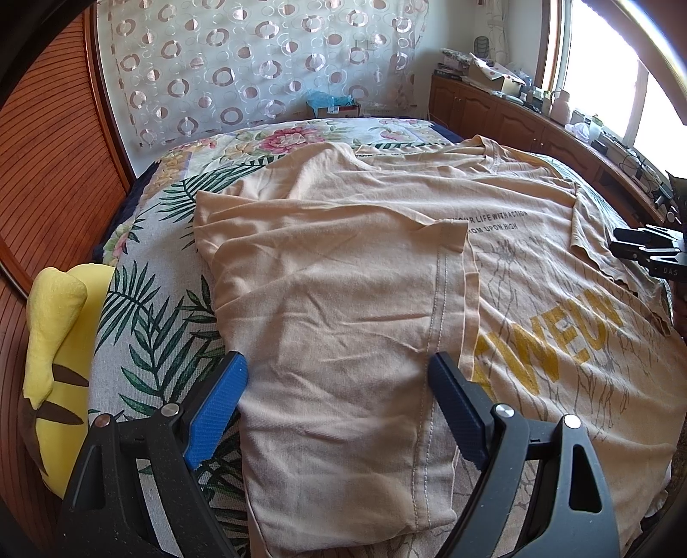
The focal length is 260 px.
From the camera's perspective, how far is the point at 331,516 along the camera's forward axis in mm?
74

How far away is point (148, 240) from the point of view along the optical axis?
180 mm

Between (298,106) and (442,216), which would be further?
(298,106)

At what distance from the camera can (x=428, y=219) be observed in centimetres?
16.4

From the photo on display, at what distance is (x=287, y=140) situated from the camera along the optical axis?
93.6cm

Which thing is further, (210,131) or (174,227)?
(210,131)

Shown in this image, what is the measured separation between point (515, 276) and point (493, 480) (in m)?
0.146

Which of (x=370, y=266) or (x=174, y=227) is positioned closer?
(x=370, y=266)

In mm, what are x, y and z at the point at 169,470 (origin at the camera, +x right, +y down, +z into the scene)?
(-41, 45, 43)

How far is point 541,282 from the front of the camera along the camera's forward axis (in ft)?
0.474

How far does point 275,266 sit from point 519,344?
0.142 meters

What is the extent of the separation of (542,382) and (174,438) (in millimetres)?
166

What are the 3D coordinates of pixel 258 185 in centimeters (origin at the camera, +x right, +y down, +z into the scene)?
(-6.3, -8.2, 19.3)

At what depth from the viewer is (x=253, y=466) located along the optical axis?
85mm

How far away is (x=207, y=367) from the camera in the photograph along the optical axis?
11.9 centimetres

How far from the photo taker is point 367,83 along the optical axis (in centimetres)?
147.3

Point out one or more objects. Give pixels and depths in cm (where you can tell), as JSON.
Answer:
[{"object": "wooden wardrobe", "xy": [43, 150]}, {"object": "beige T-shirt", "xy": [344, 292], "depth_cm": 12.9}, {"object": "yellow plush toy", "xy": [56, 344]}]

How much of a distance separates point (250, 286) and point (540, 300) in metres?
0.179
